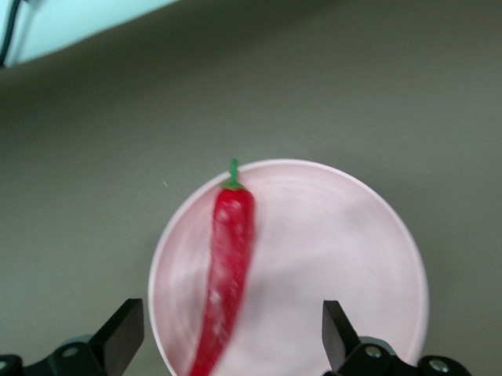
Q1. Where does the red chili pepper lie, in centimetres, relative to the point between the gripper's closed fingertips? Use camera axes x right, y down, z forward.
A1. (-0.3, -5.2, 4.8)

